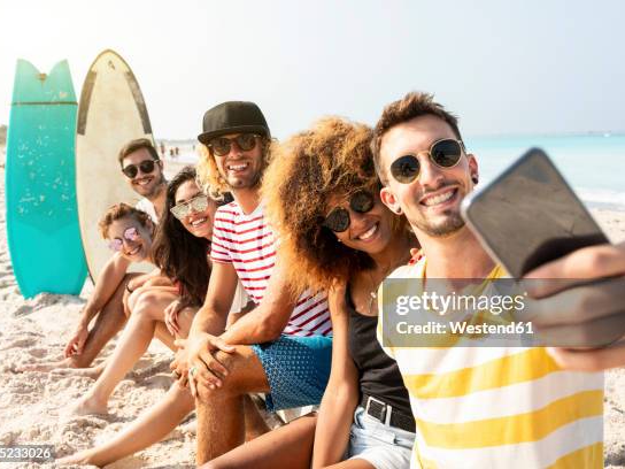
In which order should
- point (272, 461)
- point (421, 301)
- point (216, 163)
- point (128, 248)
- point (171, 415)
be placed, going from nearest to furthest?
point (421, 301) → point (272, 461) → point (171, 415) → point (216, 163) → point (128, 248)

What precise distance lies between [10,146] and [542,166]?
5.98 meters

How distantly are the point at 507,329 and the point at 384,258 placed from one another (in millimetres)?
753

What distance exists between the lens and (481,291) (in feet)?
4.60

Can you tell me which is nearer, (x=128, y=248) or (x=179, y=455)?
(x=179, y=455)

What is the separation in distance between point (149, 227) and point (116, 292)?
1.46 ft

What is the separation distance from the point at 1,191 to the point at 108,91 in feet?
25.7

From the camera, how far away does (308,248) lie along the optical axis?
2082 millimetres

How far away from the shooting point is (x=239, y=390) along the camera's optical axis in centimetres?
219

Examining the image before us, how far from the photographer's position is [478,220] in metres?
0.91

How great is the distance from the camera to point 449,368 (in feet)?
4.45

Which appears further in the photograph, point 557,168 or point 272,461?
point 272,461

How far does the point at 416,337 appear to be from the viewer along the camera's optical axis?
149 centimetres

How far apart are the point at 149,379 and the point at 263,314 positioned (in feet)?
4.85

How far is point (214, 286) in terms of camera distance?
2.79m

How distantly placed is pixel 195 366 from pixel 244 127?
1141mm

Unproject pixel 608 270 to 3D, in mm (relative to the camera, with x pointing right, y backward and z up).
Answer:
(396, -859, -48)

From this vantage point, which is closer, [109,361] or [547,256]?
[547,256]

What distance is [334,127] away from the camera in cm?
213

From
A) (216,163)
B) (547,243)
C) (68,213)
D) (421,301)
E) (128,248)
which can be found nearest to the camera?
(547,243)

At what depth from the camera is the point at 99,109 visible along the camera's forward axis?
19.3ft

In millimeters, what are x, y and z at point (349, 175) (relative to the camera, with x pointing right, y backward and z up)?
(117, -2018, 186)

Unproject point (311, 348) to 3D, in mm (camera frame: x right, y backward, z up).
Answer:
(-2, -2277, -404)
